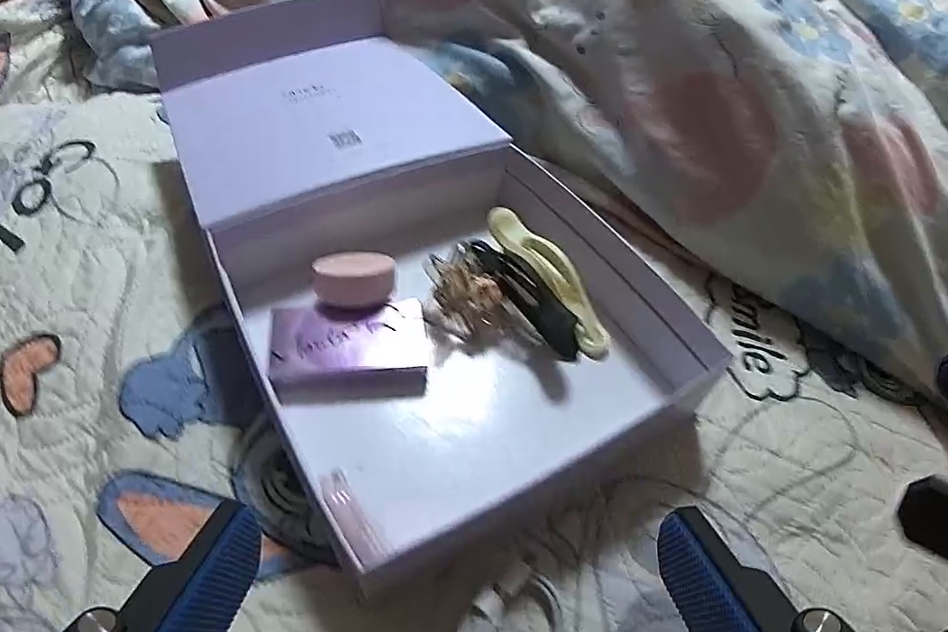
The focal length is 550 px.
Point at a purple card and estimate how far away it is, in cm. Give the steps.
Position in the image: (319, 345)
Edge pixels: (270, 347), (429, 340)
Apparent size = √((429 - 270)² + (347 - 340)²) = 159 px
Physical size ≈ 9.0 cm
Depth = focal length · physical size / apparent size = 550 · 9.0 / 159 = 31.1 cm
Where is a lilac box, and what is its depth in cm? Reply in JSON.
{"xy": [319, 138], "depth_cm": 35.7}
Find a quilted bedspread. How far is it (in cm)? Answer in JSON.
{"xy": [874, 175], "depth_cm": 31.4}
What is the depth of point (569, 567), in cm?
25.7
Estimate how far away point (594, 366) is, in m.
0.331
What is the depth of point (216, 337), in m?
0.321
